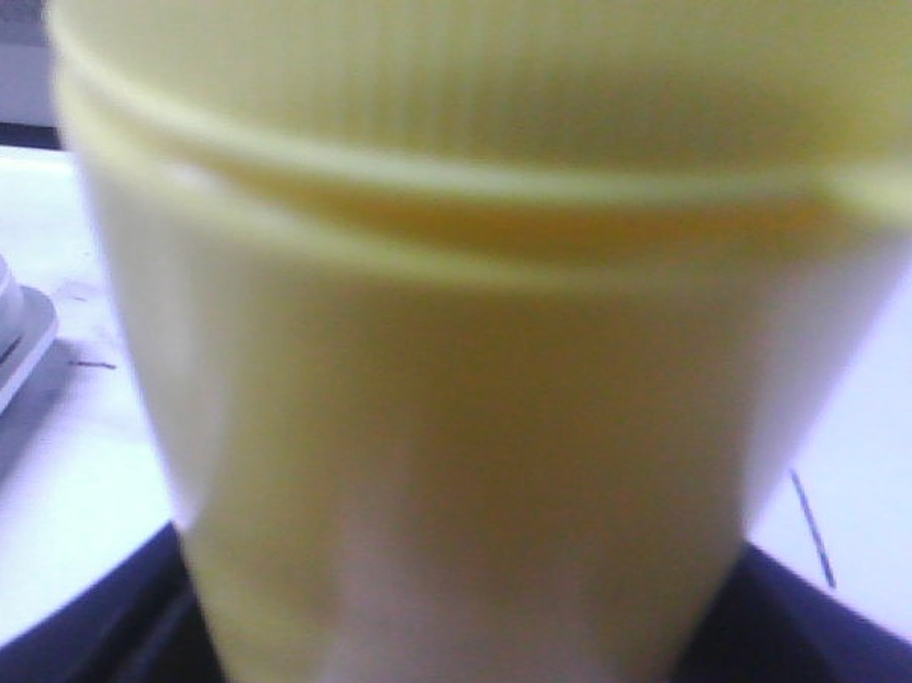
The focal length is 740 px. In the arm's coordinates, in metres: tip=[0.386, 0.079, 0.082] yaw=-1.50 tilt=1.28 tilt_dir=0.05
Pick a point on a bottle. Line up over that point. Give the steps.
Bottle: at (458, 349)
Going straight down, the gripper lands at: (441, 551)
Error right in the picture ≈ -0.001 m
Error up in the picture ≈ -0.010 m (measured in the arm's xy plane; from this camera angle, the point appears above the landing spot)
Picture right, in the arm's axes = (cos(yaw), sin(yaw)) = (cos(-1.50), sin(-1.50)) = (0.071, -0.997)
Picture up, in the arm's axes = (-sin(yaw), cos(yaw)) = (0.997, 0.071)
Move = error right × picture right + error up × picture up = -0.001 × (0.071, -0.997) + (-0.010) × (0.997, 0.071) = (-0.010, 0.000) m
New position = tip + move = (0.386, 0.079) + (-0.010, 0.000) = (0.376, 0.079) m
Length of the move = √((-0.010)² + 0.000²) = 0.010 m
Lined up before the move (within 0.02 m)? 0.010 < 0.02, so yes
